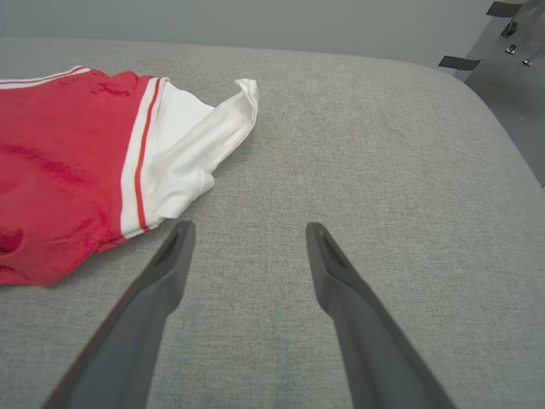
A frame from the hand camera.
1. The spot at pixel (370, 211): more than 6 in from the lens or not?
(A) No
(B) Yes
(B) Yes
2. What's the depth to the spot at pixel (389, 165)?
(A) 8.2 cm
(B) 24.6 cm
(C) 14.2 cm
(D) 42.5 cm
(B) 24.6 cm
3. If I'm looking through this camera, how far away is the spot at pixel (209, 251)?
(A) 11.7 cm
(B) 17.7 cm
(B) 17.7 cm
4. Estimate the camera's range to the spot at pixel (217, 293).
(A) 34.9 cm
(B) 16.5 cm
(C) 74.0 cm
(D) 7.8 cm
(B) 16.5 cm
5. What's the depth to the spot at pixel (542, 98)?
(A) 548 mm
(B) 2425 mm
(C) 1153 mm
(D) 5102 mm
(C) 1153 mm
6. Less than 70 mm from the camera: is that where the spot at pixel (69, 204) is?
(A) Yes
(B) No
(B) No
